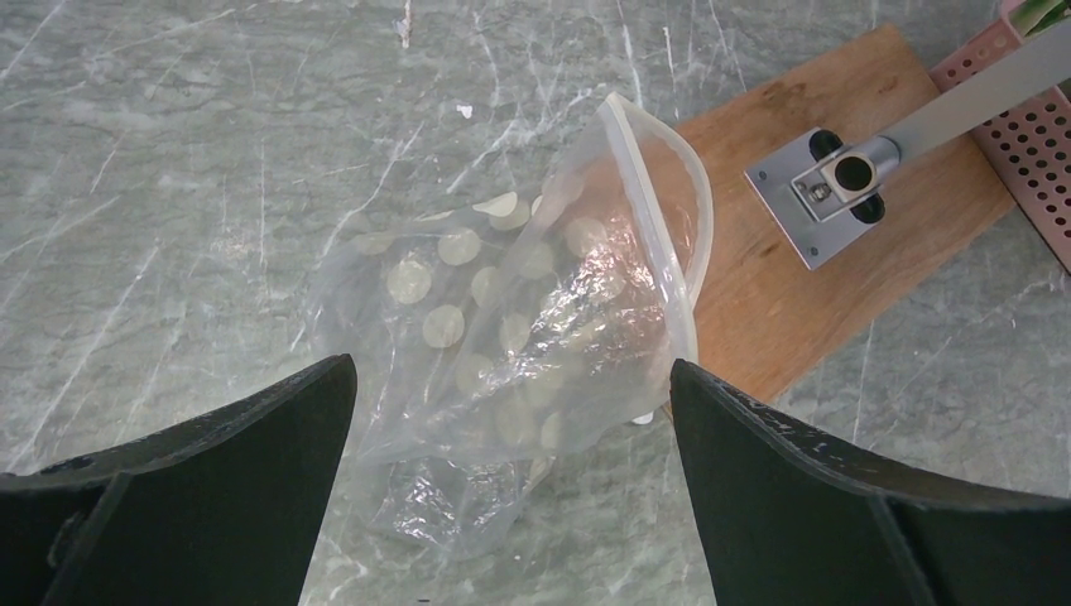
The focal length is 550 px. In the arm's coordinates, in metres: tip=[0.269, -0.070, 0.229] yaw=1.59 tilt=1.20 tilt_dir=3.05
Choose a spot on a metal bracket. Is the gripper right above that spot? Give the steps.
Metal bracket: pixel (821, 190)
Going straight down, the gripper lands at: (430, 426)
Offset right in the picture: about 0.291 m
Offset up in the picture: about 0.190 m
Picture right, in the arm's axes = (cos(yaw), sin(yaw)) = (cos(1.59), sin(1.59)) = (-0.019, 1.000)
Picture up, in the arm's axes = (-sin(yaw), cos(yaw)) = (-1.000, -0.019)
Move = offset right * picture right + offset up * picture up = 0.291 * (-0.019, 1.000) + 0.190 * (-1.000, -0.019) = (-0.196, 0.287) m
Target = tip + move = (0.269, -0.070) + (-0.196, 0.287) = (0.073, 0.217) m
Length of the move = sqrt((-0.196)^2 + 0.287^2) = 0.348 m
Lined up (within 0.02 m)? 0.348 >= 0.02, so no
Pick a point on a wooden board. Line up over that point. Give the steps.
Wooden board: pixel (808, 316)
Going straight down, the gripper lands at: (430, 426)
Offset right in the picture: about 0.289 m
Offset up in the picture: about 0.093 m
Picture right, in the arm's axes = (cos(yaw), sin(yaw)) = (cos(1.59), sin(1.59)) = (-0.019, 1.000)
Picture up, in the arm's axes = (-sin(yaw), cos(yaw)) = (-1.000, -0.019)
Move = offset right * picture right + offset up * picture up = 0.289 * (-0.019, 1.000) + 0.093 * (-1.000, -0.019) = (-0.098, 0.287) m
Target = tip + move = (0.269, -0.070) + (-0.098, 0.287) = (0.171, 0.217) m
Length of the move = sqrt((-0.098)^2 + 0.287^2) = 0.303 m
Lined up already (within 0.02 m)? 0.303 >= 0.02, so no
